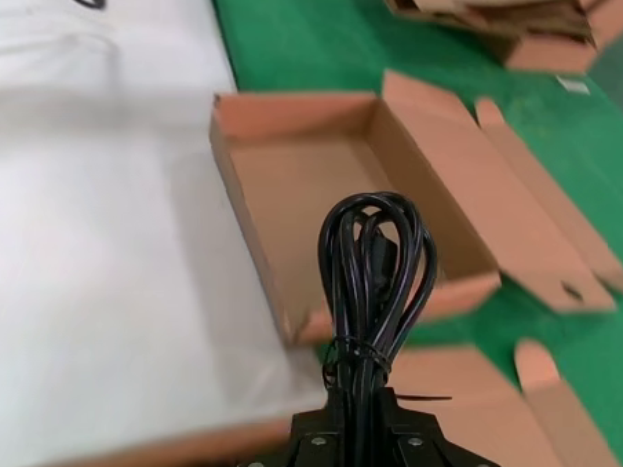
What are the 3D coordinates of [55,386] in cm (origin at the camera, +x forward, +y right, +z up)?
(35.8, -16.3, -9.8)

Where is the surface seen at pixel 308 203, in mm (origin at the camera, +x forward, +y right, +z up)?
(510, -3, 29)

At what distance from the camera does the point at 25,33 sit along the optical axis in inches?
23.67

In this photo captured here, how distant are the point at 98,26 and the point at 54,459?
50.1 cm

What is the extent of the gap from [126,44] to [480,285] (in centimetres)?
48.4

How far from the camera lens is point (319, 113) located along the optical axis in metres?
0.557

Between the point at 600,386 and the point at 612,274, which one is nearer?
the point at 600,386

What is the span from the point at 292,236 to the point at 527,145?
365mm

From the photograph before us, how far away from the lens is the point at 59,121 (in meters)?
0.522

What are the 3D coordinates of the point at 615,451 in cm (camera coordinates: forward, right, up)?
(40.9, 23.7, -17.0)

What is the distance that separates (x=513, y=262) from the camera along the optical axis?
1.498 feet

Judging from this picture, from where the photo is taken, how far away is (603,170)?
0.674 m

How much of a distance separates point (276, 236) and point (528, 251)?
233mm

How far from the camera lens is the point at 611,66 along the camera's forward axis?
266.9 cm

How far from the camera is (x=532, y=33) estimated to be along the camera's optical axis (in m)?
0.752

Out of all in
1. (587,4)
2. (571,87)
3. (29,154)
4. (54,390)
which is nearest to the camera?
(54,390)

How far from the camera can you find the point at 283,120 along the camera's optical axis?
0.547 metres

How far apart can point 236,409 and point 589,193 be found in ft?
1.627

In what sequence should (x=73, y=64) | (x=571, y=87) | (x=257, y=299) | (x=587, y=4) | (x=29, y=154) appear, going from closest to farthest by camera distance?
(x=257, y=299)
(x=29, y=154)
(x=73, y=64)
(x=587, y=4)
(x=571, y=87)

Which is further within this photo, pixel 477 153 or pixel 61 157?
pixel 477 153

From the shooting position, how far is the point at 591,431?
415 mm

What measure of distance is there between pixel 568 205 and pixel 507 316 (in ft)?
0.675

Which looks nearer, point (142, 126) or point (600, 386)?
point (600, 386)
